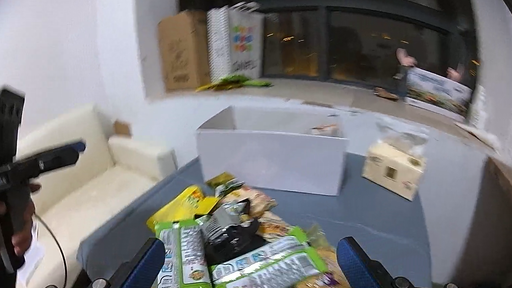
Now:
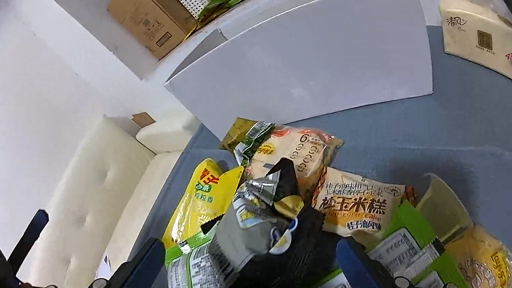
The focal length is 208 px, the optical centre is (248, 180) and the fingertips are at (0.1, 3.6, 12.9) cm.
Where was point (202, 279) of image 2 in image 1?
[189, 239]
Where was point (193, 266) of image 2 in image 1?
[183, 233]
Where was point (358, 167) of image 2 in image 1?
[281, 215]
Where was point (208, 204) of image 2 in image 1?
[195, 208]
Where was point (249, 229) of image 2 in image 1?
[233, 215]
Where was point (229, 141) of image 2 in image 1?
[215, 181]
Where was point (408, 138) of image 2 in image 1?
[312, 212]
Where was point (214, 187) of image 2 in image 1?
[200, 201]
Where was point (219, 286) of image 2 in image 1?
[200, 244]
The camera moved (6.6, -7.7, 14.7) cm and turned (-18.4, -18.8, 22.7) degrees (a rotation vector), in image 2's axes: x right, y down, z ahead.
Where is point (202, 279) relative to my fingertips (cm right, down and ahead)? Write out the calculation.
Same point in image 1: (189, 239)
Lens distortion: large, but it has little effect on this depth
Corrected for the turn = (189, 239) rotated by (18.4, 18.8, -22.7) degrees = (271, 175)
Disparity in y = 175 − 279 = -104 px
Pixels from centre = 175 − 180 = -5 px
Depth = (focal length × move down − pixels from centre × move ahead) ÷ disparity = (208 × (-7.7) − (-5) × 14.7) ÷ (-104) = (-1601.6 − (-73.5)) ÷ (-104) = -1528.1 ÷ (-104) = 14.7 cm
Right of the camera ≈ -3.6 cm
Down from the camera ≈ 7.7 cm
From the fingertips = (right, down, depth) − fingertips = (-3.6, 7.7, 14.7) − (0.1, 3.6, 12.9) = (-3.7, 4.1, 1.8) cm
Between the fingers? no
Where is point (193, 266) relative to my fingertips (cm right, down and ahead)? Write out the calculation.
Same point in image 1: (183, 233)
Lens distortion: small
Corrected for the turn = (183, 233) rotated by (18.4, 18.8, -22.7) degrees = (264, 172)
Disparity in y = 172 − 266 = -94 px
Pixels from centre = 172 − 180 = -8 px
Depth = (focal length × move down − pixels from centre × move ahead) ÷ disparity = (208 × (-7.7) − (-8) × 14.7) ÷ (-94) = (-1601.6 − (-117.6)) ÷ (-94) = -1484 ÷ (-94) = 15.8 cm
Right of the camera ≈ -4.5 cm
Down from the camera ≈ 7.1 cm
From the fingertips = (right, down, depth) − fingertips = (-4.5, 7.1, 15.8) − (0.1, 3.6, 12.9) = (-4.6, 3.5, 2.9) cm
Between the fingers? no
